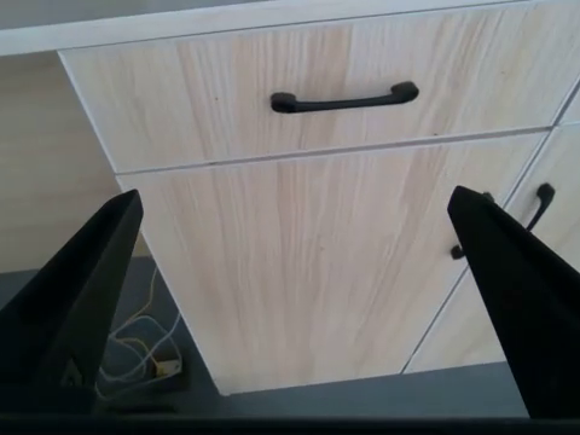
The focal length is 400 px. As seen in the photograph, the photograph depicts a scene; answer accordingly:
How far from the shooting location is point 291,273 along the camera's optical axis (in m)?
0.63

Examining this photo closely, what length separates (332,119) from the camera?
1.280 ft

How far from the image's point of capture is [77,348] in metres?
0.08

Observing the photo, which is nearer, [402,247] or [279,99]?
[279,99]

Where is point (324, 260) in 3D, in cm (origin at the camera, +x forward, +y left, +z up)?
(61.6, -5.2, -6.6)

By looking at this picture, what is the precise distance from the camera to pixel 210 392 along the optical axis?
1.05 m

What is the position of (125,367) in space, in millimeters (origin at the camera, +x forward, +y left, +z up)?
(1062, 453, -413)

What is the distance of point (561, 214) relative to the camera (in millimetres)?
644

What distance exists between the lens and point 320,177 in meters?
0.46

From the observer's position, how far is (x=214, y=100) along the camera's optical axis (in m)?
0.35

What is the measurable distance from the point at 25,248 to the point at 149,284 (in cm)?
42.7

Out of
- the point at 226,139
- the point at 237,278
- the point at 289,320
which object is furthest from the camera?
the point at 289,320

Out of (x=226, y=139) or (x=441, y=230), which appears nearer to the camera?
(x=226, y=139)

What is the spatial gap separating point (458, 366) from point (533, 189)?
70.2 centimetres

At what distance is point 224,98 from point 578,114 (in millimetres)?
406

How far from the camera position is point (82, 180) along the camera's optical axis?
1040 millimetres

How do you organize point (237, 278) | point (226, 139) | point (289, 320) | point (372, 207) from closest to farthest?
point (226, 139) < point (372, 207) < point (237, 278) < point (289, 320)

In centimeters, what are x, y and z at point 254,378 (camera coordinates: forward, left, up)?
(103.0, 9.4, -42.1)

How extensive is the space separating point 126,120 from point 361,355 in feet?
2.97

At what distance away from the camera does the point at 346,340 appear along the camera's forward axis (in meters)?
0.94

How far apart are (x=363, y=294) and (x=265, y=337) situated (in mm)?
233

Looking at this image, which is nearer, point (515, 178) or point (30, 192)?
point (515, 178)

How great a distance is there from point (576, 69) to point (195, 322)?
0.64 meters
